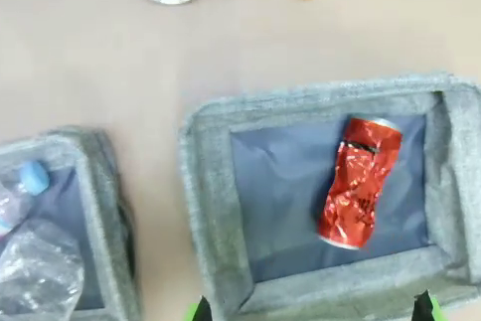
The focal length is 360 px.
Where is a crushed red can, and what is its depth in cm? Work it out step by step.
Pixel: (357, 182)
Edge pixels: (336, 246), (378, 121)
Size in the image = sqrt((378 - 336)**2 + (246 - 121)**2) = 132 px
Physical size ~ 12.3 cm
Distance = focal length * physical size / size in the image = 360 * 12.3 / 132 = 33.5 cm
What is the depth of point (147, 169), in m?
0.328
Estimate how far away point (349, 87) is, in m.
0.275
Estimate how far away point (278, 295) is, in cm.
37.4
